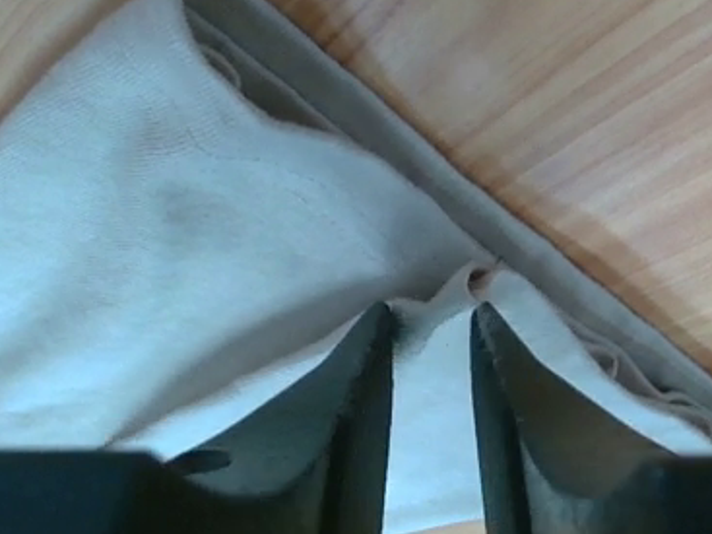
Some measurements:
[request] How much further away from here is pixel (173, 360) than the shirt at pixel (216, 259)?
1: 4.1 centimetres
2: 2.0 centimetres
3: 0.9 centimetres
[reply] 1: 4.1 centimetres
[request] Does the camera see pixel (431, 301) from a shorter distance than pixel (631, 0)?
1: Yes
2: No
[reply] 2: No
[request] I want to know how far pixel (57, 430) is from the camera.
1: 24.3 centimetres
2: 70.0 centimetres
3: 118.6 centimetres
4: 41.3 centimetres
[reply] 1: 24.3 centimetres
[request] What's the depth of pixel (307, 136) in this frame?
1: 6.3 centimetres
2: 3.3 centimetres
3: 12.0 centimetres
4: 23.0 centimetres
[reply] 3: 12.0 centimetres
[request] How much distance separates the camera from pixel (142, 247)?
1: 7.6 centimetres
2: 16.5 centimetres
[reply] 2: 16.5 centimetres
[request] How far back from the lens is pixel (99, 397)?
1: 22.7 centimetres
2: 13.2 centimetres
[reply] 1: 22.7 centimetres
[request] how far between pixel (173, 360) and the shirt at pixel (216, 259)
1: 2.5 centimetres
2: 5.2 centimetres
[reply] 2: 5.2 centimetres
